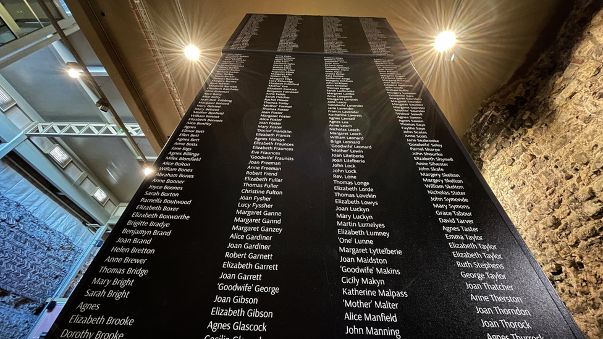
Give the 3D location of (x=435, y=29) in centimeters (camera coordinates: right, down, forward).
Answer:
(128, -134, 243)

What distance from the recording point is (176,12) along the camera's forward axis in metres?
2.38

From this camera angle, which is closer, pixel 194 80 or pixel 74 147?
pixel 194 80

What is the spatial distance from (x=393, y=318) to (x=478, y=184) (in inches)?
28.3

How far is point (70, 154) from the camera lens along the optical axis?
7.36 metres

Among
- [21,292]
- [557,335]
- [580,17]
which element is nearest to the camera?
[557,335]

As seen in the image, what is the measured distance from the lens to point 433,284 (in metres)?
0.82

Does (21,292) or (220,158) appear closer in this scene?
(220,158)

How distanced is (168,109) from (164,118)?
127 mm

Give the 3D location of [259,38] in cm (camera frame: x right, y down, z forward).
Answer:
(-35, -110, 212)

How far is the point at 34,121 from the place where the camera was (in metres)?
6.40

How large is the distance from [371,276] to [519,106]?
1992 mm

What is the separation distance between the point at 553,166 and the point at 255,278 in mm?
1969

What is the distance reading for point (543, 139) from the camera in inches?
67.3

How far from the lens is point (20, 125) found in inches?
240

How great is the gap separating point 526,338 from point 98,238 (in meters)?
10.2

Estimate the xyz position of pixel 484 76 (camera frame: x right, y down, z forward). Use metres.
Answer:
(1.63, -0.83, 2.26)

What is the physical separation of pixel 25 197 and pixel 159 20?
22.6 feet

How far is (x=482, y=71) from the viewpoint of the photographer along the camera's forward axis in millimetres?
2264

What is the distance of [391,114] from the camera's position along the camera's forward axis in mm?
1468

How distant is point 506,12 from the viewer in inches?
78.4

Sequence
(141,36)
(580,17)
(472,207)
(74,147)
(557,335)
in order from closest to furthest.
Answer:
(557,335) → (472,207) → (580,17) → (141,36) → (74,147)
